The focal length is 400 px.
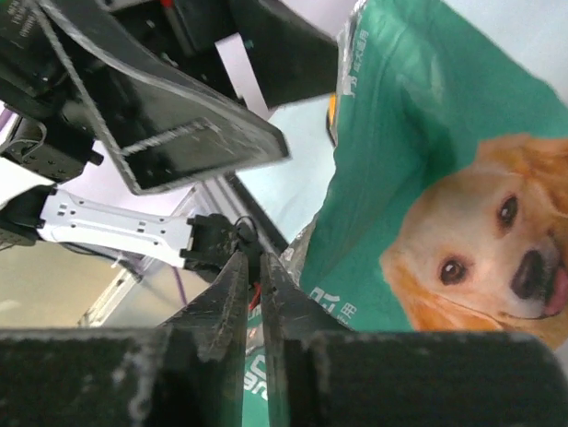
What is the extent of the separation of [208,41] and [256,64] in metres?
0.03

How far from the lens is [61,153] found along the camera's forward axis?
29.1 centimetres

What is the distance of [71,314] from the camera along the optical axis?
96.8 cm

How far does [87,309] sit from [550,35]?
1055 mm

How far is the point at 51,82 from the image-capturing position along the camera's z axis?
0.24m

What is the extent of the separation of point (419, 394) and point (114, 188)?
0.86m

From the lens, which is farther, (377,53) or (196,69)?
(196,69)

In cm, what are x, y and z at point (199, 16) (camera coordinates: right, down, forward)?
(-5.0, -11.5, 22.7)

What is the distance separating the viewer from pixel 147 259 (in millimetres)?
880

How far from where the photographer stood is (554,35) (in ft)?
1.62

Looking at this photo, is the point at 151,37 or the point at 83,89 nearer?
the point at 83,89

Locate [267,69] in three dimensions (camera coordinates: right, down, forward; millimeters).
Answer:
(-11, -91, 250)

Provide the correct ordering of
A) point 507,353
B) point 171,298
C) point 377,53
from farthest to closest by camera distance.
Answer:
1. point 171,298
2. point 377,53
3. point 507,353

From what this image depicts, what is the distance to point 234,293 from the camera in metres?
0.10

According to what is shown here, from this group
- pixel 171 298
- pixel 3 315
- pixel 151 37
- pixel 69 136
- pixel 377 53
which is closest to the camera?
pixel 377 53

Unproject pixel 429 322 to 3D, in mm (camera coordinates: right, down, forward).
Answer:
(63, 47, 177)

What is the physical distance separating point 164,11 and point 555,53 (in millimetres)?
473

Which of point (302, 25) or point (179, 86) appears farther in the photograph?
point (302, 25)

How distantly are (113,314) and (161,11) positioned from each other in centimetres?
82.0

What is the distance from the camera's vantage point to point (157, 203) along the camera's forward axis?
875mm

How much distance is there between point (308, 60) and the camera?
0.23 m

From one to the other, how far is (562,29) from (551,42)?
1.9cm

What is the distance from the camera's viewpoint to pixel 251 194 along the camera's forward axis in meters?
0.74
